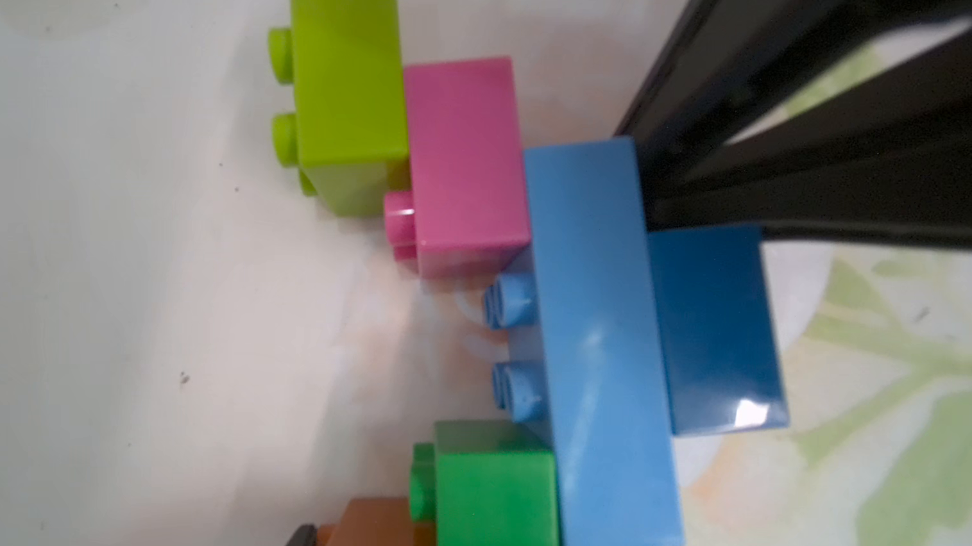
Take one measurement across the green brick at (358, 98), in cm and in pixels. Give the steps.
Physical size ≈ 2.2 cm
Opposite edges: (295, 104), (403, 95)
Size in pixels = sqrt((403 - 295)^2 + (104 - 95)^2) = 108 px
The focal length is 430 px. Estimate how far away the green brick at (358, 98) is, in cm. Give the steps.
Distance = focal length * physical size / size in pixels = 430 * 2.2 / 108 = 8.8 cm
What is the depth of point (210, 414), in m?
0.109
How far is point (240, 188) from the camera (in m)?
0.114
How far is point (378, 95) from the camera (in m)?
0.087
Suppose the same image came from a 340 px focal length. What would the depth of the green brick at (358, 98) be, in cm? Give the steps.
Distance = focal length * physical size / size in pixels = 340 * 2.2 / 108 = 6.9 cm
